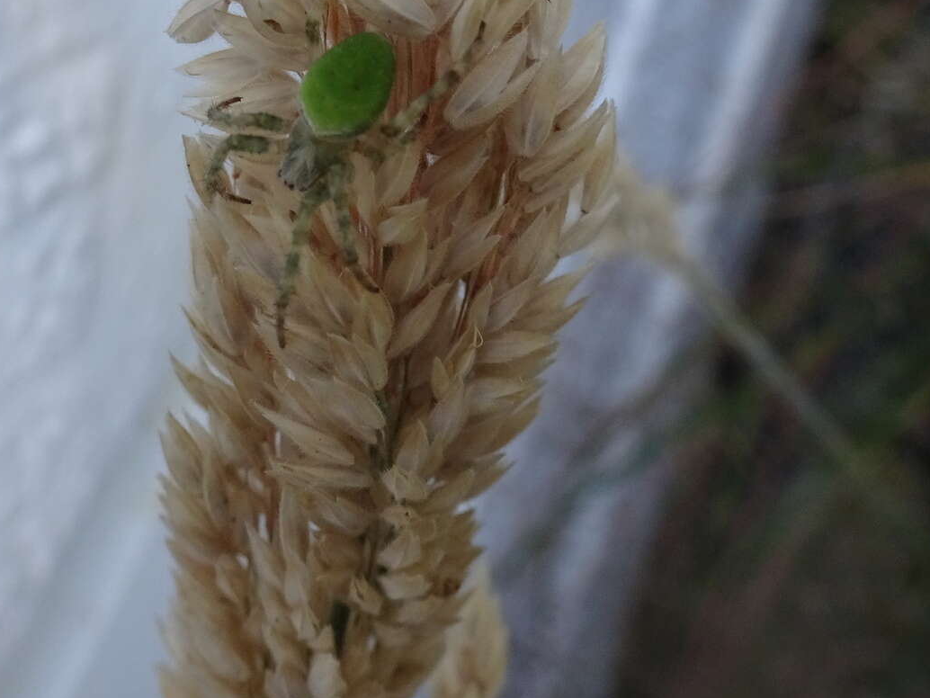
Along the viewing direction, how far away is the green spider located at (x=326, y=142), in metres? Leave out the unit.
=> 0.064
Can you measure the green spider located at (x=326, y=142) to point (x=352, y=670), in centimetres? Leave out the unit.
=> 2.2
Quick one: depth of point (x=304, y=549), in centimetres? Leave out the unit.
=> 6.8
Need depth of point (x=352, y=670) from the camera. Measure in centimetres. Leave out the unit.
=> 6.8
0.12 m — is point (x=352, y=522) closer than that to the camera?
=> yes
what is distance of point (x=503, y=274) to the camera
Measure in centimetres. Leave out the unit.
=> 6.4
